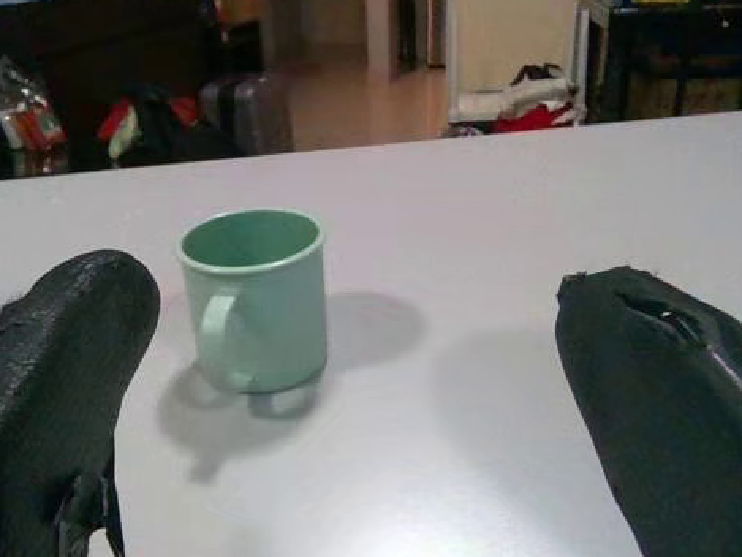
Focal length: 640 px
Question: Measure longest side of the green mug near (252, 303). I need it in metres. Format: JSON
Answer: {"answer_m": 0.100}

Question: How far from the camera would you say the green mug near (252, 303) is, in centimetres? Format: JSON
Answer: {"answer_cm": 30.3}

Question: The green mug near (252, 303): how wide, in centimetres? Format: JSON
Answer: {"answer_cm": 6.9}

